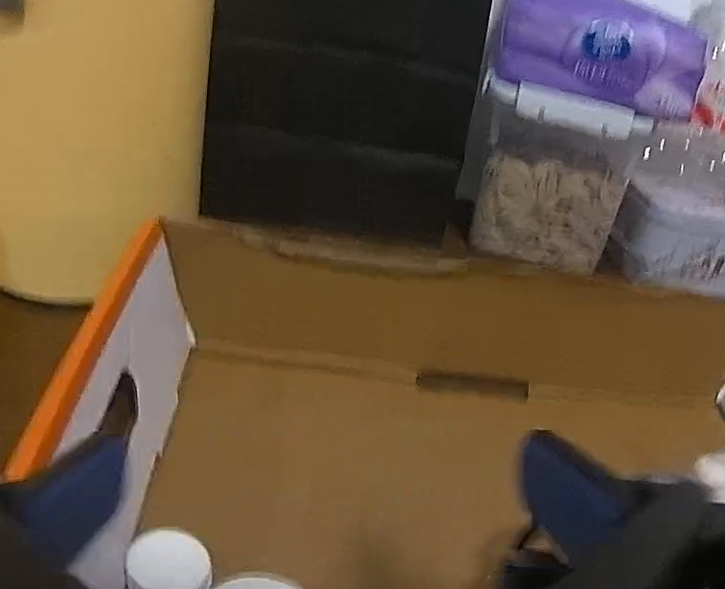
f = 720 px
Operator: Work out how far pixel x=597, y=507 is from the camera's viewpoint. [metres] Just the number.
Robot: 0.111
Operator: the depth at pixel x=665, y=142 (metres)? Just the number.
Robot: 0.540
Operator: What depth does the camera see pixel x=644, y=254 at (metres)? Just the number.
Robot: 0.495
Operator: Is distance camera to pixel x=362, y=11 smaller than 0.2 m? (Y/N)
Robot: N
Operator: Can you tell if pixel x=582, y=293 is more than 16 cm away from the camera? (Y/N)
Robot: Y
